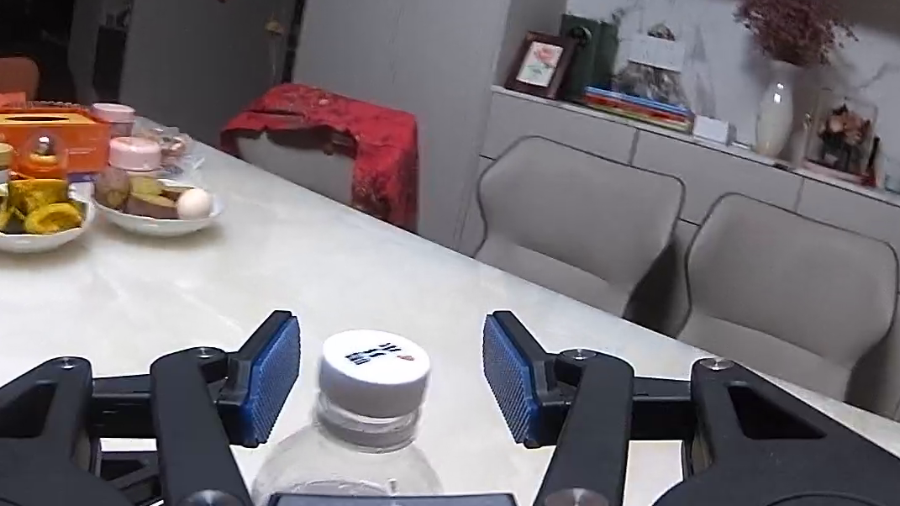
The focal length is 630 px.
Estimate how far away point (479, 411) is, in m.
0.48
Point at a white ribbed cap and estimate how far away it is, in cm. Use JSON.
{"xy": [372, 373], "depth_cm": 13.8}
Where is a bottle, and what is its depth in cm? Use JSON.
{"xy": [358, 449], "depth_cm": 14.0}
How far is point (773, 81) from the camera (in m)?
1.33
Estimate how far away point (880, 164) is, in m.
1.27
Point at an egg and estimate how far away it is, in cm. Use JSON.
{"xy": [195, 202], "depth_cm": 70.1}
